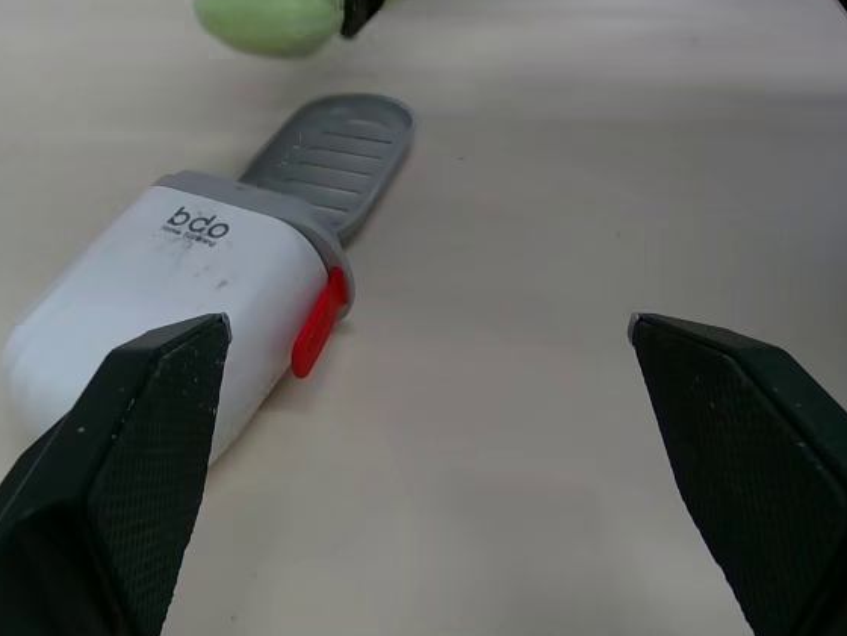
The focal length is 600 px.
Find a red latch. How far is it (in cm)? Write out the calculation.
Location: (322, 317)
Opposite edges: (295, 374), (344, 275)
Apparent span = sqrt((344 - 295)**2 + (374 - 275)**2) = 110 px
True span ~ 3.1 cm
Depth = focal length * true span / apparent span = 600 * 3.1 / 110 = 16.9 cm
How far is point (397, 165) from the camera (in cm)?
23.9
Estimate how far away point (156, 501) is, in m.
0.071
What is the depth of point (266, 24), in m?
0.180
